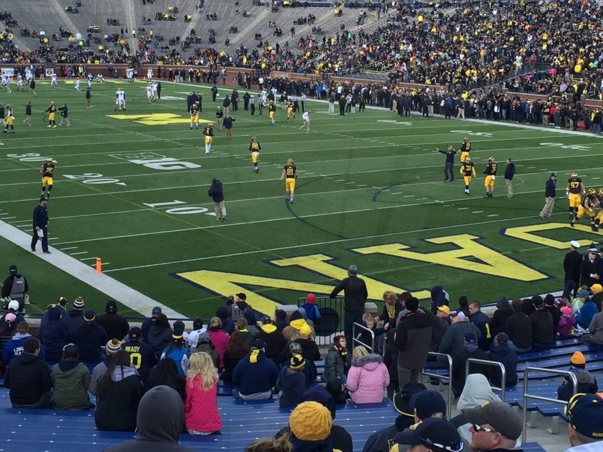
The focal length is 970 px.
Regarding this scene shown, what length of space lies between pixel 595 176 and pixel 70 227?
16.6 metres

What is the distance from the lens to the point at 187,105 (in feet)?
165

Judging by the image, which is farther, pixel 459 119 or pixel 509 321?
pixel 459 119

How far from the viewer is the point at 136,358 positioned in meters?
9.57

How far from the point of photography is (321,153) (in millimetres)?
34801

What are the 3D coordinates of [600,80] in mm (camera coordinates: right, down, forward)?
(15521, -7508, 49384)

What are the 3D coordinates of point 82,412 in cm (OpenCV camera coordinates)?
(-213, 181, 966)

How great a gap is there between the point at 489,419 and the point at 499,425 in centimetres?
5

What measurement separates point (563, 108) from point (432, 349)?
35.0 m

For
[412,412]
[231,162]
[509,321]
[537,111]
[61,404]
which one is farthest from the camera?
[537,111]

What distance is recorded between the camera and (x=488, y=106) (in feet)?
155

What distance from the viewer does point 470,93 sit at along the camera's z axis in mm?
50108

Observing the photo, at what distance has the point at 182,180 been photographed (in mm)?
29347

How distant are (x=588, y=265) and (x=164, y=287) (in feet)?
25.7

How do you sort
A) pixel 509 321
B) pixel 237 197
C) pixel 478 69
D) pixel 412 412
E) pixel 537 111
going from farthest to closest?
pixel 478 69
pixel 537 111
pixel 237 197
pixel 509 321
pixel 412 412

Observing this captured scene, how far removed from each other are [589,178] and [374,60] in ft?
123

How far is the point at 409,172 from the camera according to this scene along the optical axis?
31.0 meters

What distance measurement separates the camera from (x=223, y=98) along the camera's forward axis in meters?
54.0

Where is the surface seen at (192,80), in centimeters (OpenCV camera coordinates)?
(-792, -1056, 6982)

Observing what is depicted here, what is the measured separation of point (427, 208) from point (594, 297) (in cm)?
1119

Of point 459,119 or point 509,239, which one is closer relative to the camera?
point 509,239

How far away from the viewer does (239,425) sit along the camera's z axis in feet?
29.8

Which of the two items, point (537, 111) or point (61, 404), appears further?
point (537, 111)
